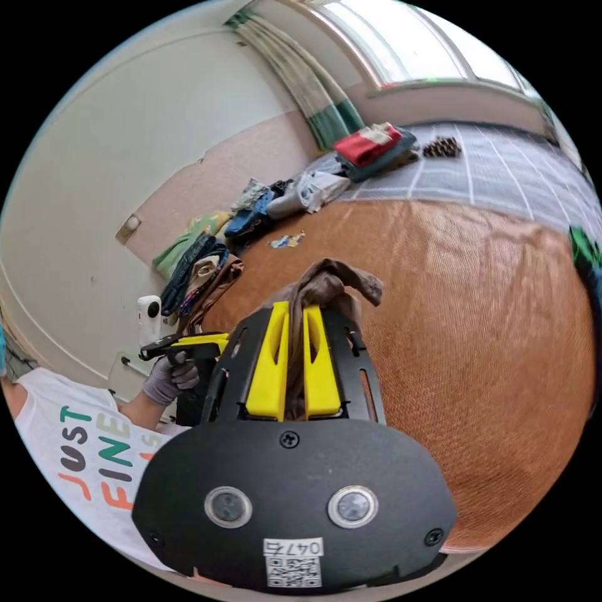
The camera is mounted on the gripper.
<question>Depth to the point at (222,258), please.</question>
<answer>approximately 807 mm</answer>
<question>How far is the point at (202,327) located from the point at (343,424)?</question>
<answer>approximately 878 mm</answer>
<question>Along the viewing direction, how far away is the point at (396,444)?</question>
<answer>approximately 42 mm</answer>
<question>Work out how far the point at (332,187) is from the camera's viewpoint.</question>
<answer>approximately 776 mm</answer>
